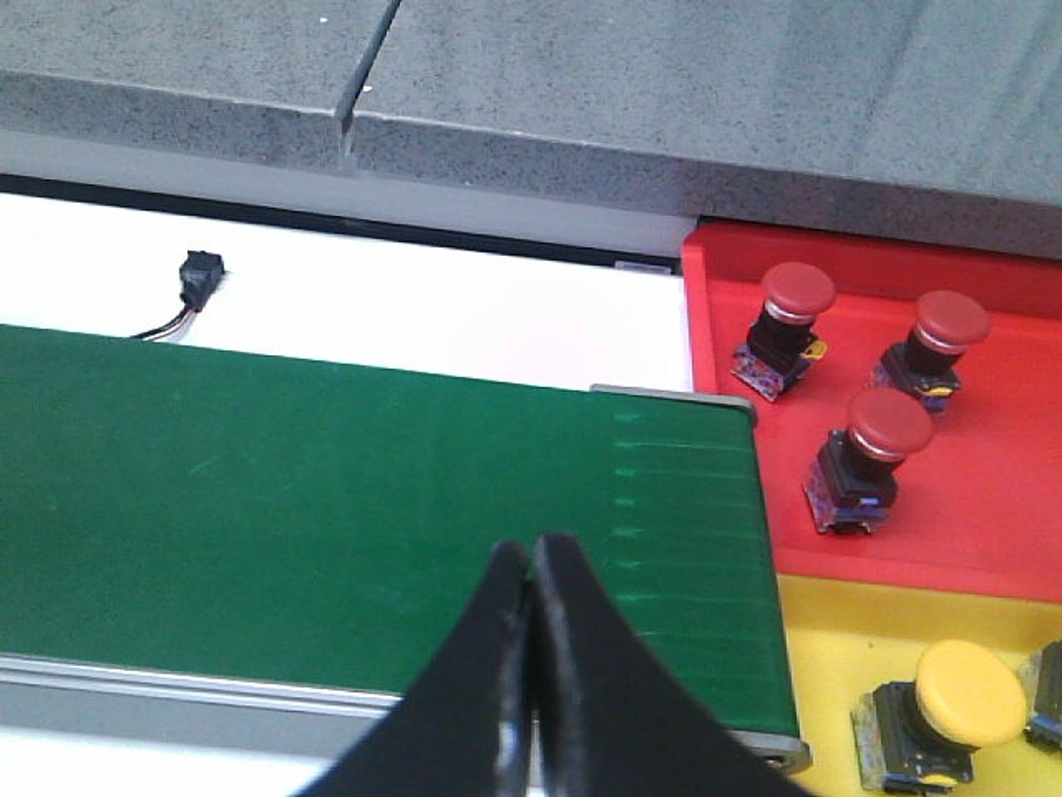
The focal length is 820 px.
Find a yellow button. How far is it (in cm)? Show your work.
Position in the image: (951, 706)
Edges: (956, 741), (986, 649)
Size in pixels = √((986 − 956)² + (741 − 649)²) = 97 px
True size ≈ 3.6 cm
Distance = focal length × true size / size in pixels = 820 × 3.6 / 97 = 30.4 cm
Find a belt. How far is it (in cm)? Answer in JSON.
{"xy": [332, 484], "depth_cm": 33.4}
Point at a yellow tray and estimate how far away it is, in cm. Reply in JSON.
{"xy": [832, 641], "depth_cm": 38.1}
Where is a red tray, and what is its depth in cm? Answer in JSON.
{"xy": [994, 515], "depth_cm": 43.4}
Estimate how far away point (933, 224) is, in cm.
49.4
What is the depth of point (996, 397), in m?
0.495
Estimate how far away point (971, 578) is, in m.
0.373
